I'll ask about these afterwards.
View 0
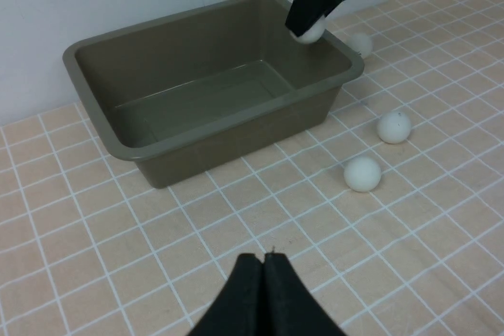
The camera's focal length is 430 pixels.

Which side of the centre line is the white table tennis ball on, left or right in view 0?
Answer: right
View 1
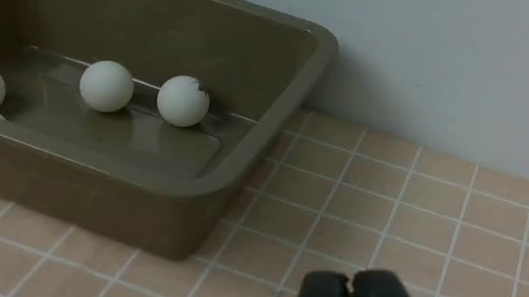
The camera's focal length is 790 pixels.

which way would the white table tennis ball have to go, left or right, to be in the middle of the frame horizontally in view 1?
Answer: right
